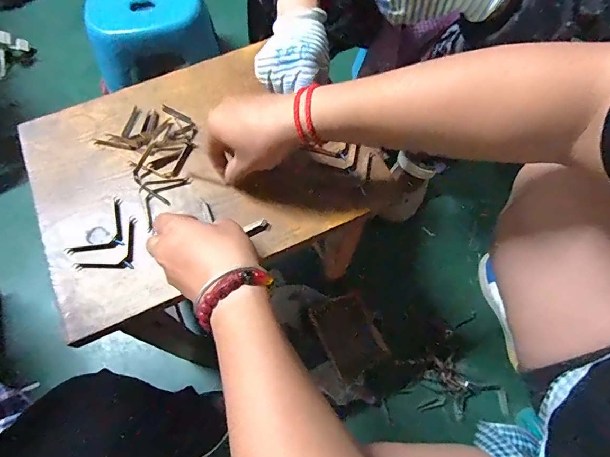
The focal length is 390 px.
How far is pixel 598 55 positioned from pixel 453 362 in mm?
615

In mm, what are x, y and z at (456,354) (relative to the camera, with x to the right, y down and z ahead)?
(296, 248, 762)

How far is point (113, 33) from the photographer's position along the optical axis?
2.836ft

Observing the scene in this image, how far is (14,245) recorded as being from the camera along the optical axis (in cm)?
84.6

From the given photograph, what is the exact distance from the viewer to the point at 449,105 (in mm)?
309

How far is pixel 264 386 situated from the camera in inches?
10.00

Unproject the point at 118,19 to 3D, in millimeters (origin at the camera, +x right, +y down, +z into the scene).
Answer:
(-420, -469, 870)

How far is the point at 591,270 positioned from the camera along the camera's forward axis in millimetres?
403

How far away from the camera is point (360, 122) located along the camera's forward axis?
33.1 centimetres

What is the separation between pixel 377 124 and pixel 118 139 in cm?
31.2

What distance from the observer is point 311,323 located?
762 millimetres

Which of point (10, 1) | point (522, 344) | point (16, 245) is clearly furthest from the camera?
point (10, 1)

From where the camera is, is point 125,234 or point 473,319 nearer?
point 125,234

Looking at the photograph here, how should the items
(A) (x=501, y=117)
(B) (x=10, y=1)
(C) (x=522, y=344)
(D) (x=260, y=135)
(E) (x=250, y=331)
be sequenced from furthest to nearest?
(B) (x=10, y=1) > (C) (x=522, y=344) > (D) (x=260, y=135) > (A) (x=501, y=117) > (E) (x=250, y=331)

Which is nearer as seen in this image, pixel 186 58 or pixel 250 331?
pixel 250 331

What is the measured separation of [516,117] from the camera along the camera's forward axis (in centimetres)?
30.0

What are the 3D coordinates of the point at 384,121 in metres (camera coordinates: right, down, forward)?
(0.066, -0.089, 0.326)

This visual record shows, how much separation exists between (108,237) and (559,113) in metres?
0.428

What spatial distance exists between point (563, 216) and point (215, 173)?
383 mm

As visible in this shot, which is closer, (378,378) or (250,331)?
(250,331)

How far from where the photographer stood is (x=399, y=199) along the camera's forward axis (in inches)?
34.41

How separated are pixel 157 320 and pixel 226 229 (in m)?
0.255

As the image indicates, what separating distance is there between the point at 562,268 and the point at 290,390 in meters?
0.336
